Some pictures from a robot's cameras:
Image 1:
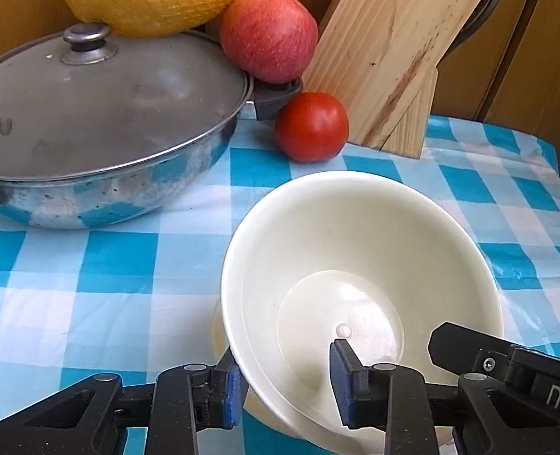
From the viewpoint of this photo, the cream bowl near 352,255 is 0.17 metres away.
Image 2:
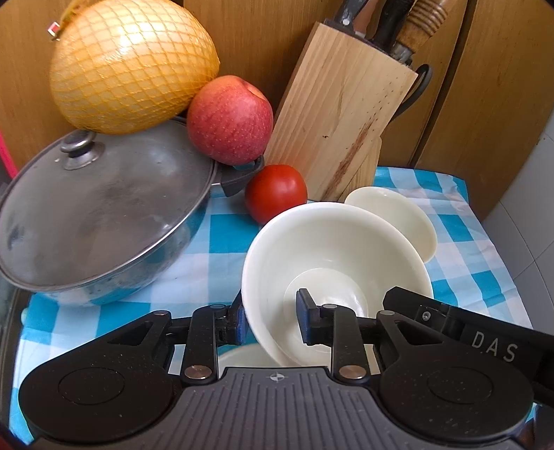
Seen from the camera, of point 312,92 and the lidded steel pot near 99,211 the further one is point 312,92.
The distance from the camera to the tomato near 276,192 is 0.27 metres.
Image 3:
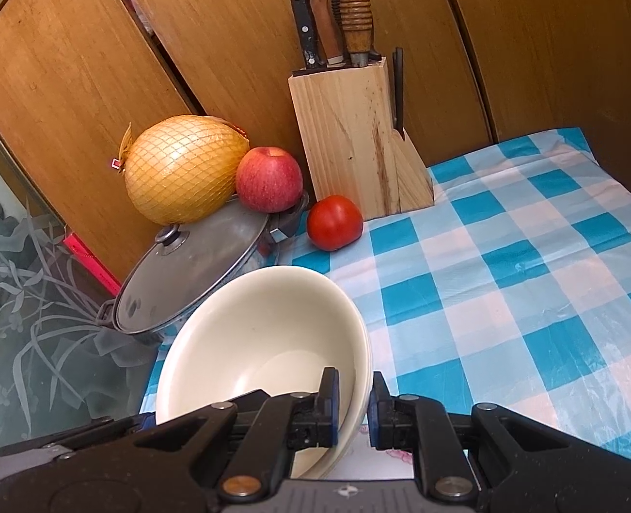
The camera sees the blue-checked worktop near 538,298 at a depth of 0.27 metres.
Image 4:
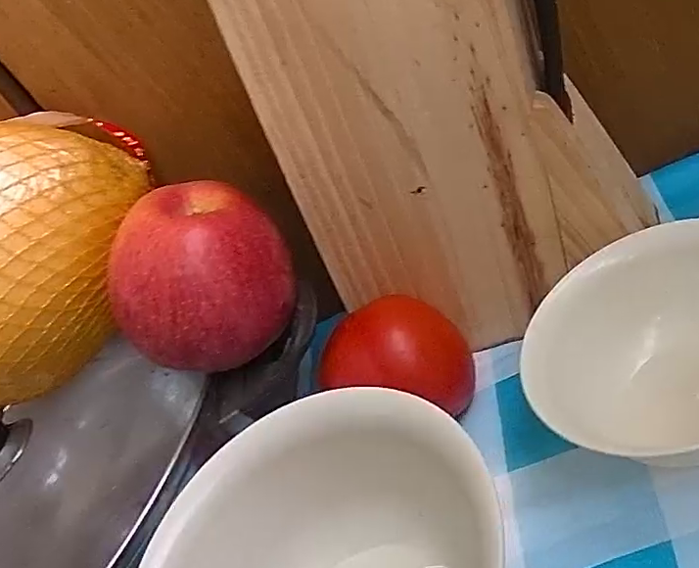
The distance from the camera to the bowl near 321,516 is 0.19 metres.
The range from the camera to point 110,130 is 0.36 metres.
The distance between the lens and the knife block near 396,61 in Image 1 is 0.36 metres.
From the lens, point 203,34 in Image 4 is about 0.35 metres away.
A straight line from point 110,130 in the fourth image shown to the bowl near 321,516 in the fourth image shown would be 0.26 metres long.
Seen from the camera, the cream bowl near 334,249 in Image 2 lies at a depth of 0.17 metres.
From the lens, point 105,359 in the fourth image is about 0.36 metres away.
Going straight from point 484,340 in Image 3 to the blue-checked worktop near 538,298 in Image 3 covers 0.07 metres.
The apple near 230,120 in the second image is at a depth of 0.20 metres.
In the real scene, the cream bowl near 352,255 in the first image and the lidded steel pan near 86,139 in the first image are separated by 0.18 metres, point to point.
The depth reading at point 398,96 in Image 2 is 0.22 metres.
